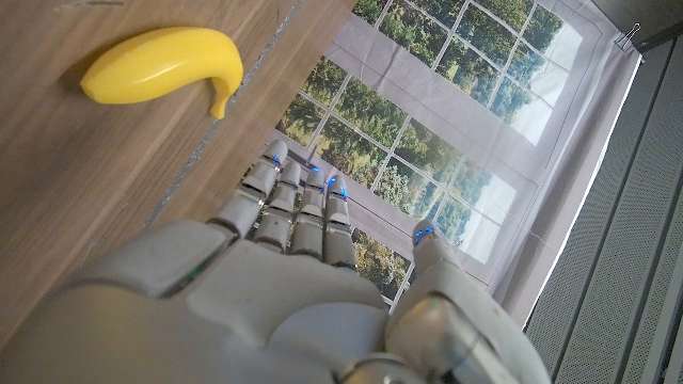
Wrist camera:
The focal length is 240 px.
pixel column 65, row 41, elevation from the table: 0.0 cm
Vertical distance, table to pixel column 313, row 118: 6.6 cm
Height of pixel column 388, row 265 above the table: 43.4 cm
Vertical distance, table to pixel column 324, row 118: 8.9 cm
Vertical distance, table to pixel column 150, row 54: 2.3 cm
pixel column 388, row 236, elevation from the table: 39.5 cm
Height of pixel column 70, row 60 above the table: 0.0 cm
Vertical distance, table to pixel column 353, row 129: 16.8 cm
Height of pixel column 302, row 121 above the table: 4.7 cm
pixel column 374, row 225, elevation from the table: 34.7 cm
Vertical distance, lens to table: 15.6 cm
